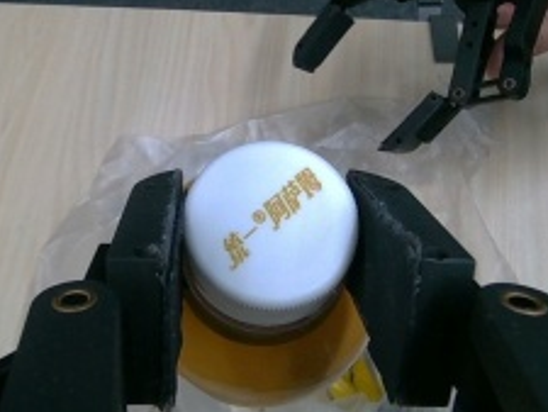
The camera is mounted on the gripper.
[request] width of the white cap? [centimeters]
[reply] That'd be about 3.0 centimetres.
